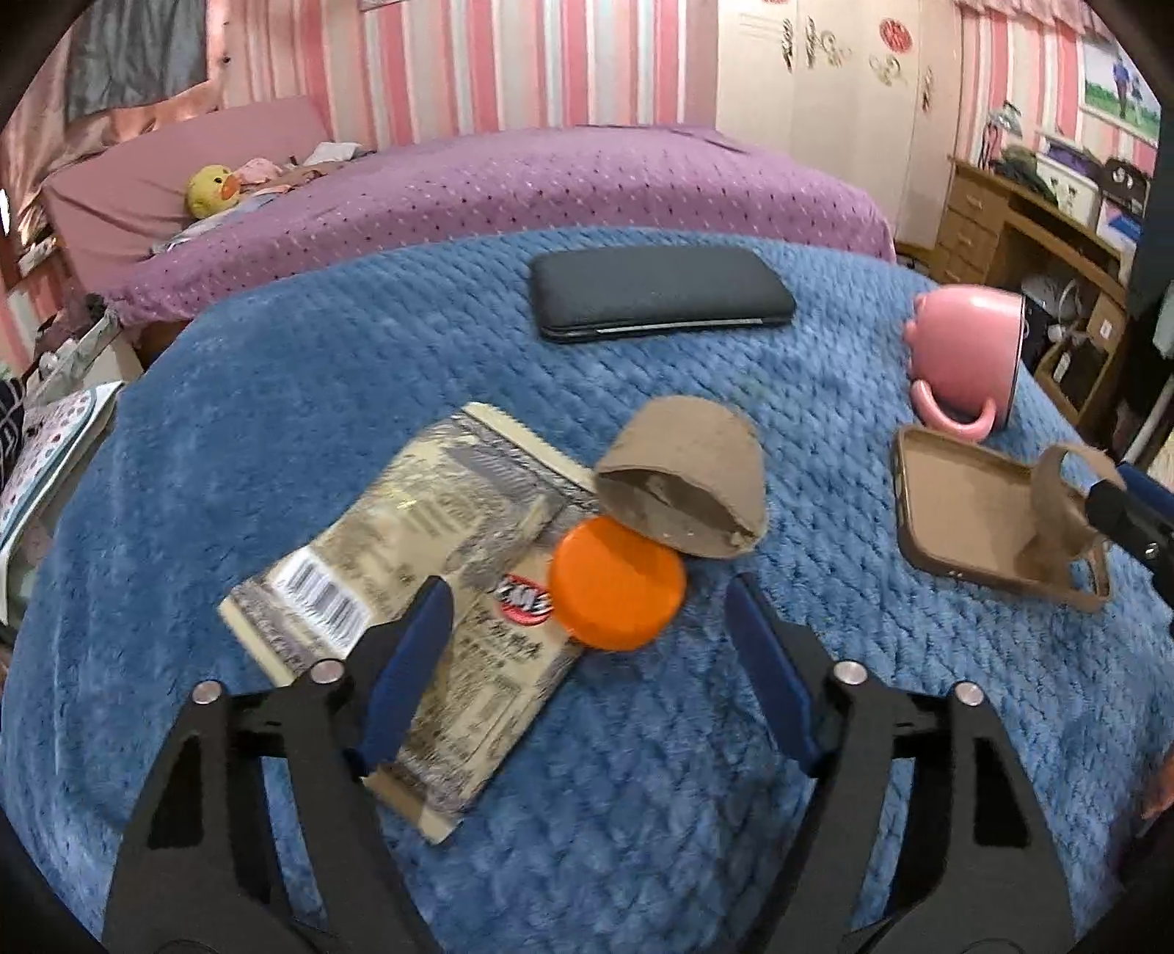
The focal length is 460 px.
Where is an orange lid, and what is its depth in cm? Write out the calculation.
Position in the image: (618, 584)
Edge pixels: (552, 558), (670, 619)
Apparent size = √((670 − 552)² + (619 − 558)²) = 133 px
Physical size ≈ 3.7 cm
Depth = focal length × physical size / apparent size = 460 × 3.7 / 133 = 12.8 cm
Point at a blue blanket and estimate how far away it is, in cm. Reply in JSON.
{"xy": [294, 412], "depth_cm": 19.4}
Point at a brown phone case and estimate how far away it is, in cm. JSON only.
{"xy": [969, 514], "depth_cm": 14.4}
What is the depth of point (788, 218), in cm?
75.2
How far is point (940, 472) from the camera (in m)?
0.161
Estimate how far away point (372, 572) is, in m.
0.116
